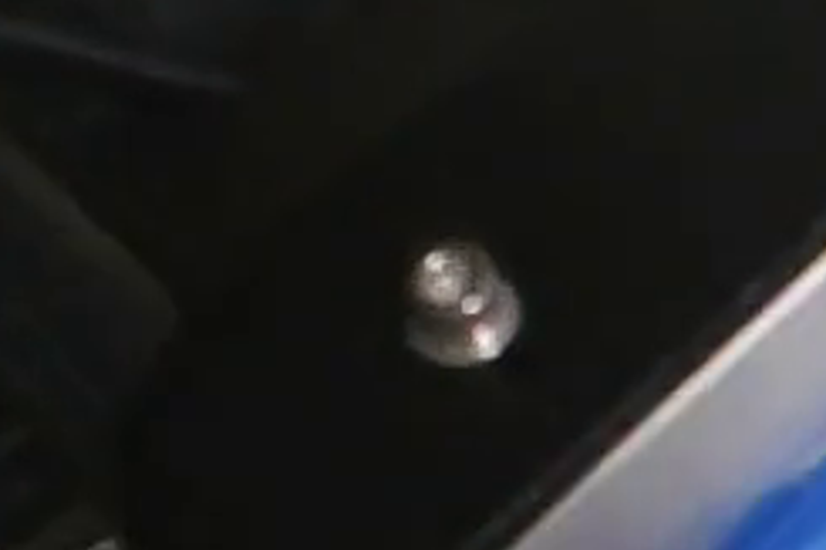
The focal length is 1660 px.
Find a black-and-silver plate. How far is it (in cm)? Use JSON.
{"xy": [638, 264], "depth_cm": 9.2}
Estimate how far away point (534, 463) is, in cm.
8.7
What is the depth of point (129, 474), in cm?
9.5
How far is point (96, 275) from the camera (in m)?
0.109
